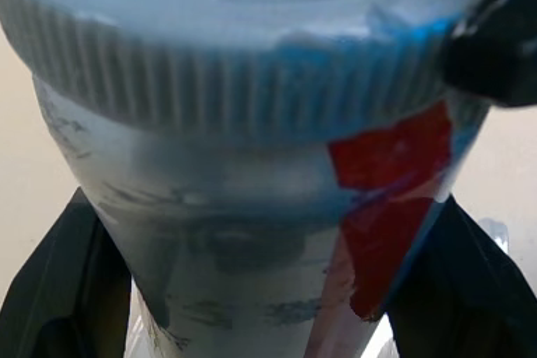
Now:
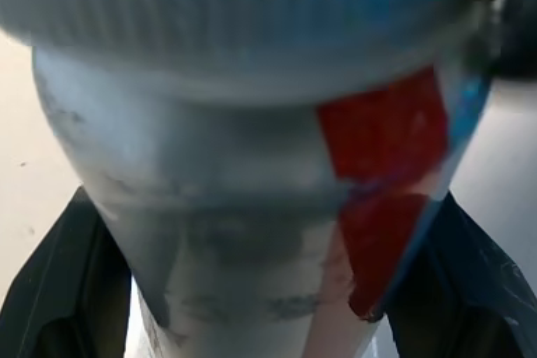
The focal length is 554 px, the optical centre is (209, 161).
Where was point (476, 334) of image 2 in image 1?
on the gripper
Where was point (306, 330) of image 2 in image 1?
on the gripper
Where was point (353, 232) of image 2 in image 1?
on the gripper
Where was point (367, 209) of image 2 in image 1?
on the gripper
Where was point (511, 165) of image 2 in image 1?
out of view
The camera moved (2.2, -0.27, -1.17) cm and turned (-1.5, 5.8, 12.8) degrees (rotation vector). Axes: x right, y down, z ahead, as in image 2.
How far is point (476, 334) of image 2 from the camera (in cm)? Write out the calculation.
Same point in image 1: it moves with the camera, so can't triangulate
Depth by eye ≈ 7.9 cm
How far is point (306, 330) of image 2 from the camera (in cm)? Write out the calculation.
Same point in image 1: it moves with the camera, so can't triangulate
Depth by eye ≈ 8.7 cm
